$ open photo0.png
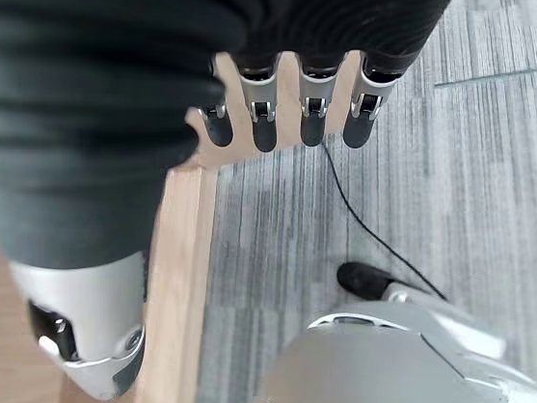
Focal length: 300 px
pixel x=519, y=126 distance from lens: 60 centimeters
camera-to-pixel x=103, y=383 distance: 7 centimeters
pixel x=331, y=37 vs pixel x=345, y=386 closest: Pixel x=331, y=37
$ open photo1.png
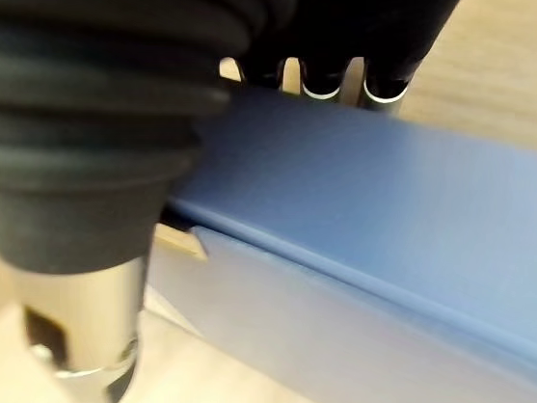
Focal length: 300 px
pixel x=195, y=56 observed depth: 5 centimeters
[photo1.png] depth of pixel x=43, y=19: 4 centimeters
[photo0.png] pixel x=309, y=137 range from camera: 21 centimeters
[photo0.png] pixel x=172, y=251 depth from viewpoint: 71 centimeters
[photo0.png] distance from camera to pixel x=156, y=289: 70 centimeters
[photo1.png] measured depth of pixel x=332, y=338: 8 centimeters
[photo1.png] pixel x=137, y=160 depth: 5 centimeters
